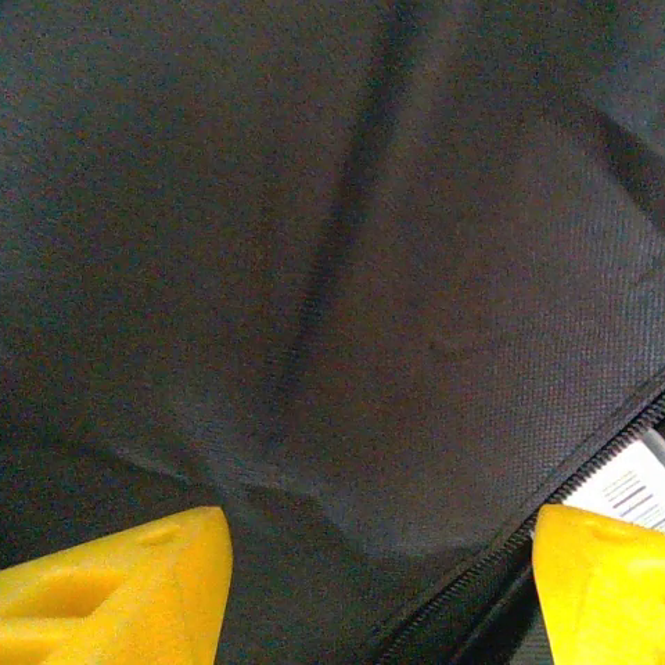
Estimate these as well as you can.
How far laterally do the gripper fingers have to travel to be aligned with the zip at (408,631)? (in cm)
Right 0.7 cm.
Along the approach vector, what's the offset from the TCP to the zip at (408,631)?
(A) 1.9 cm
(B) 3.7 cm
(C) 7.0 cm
(A) 1.9 cm
